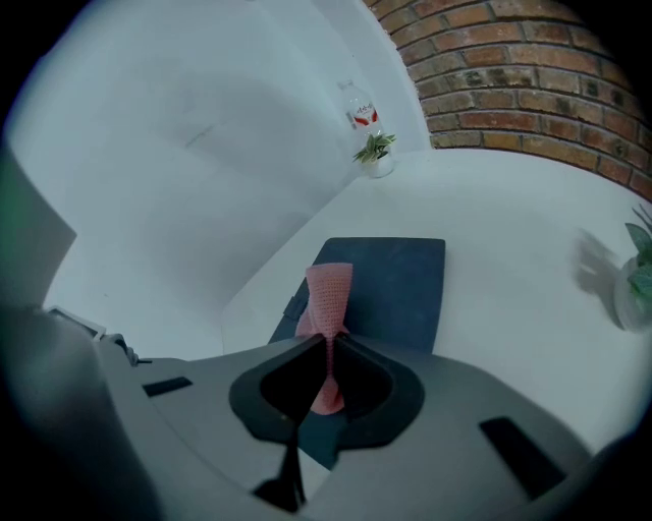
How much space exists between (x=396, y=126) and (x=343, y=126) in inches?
6.44

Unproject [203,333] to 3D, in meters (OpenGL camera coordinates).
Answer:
(-0.367, -0.215, -0.346)

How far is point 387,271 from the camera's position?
13.6 centimetres

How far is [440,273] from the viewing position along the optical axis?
0.365ft

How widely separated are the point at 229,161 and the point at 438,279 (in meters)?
0.44

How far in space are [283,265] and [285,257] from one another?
0.02 m

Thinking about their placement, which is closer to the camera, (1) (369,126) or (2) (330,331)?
(2) (330,331)

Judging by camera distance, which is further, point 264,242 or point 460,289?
point 264,242

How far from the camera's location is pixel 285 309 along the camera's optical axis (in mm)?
165

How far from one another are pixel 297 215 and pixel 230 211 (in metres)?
0.18

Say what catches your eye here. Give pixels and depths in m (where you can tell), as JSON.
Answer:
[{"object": "glass vase", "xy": [637, 280]}, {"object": "cloth", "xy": [329, 290], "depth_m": 0.108}, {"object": "notebook", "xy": [397, 285], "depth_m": 0.123}]

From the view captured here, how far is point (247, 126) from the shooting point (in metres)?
0.27

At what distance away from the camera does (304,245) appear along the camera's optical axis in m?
0.28

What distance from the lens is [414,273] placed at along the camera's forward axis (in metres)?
0.12

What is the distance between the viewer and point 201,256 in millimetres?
309

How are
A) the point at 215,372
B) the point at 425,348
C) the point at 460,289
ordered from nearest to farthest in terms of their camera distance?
the point at 215,372, the point at 425,348, the point at 460,289

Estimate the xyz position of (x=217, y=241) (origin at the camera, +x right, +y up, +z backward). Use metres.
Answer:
(-0.273, 0.042, -0.324)

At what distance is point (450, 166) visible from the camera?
0.21m
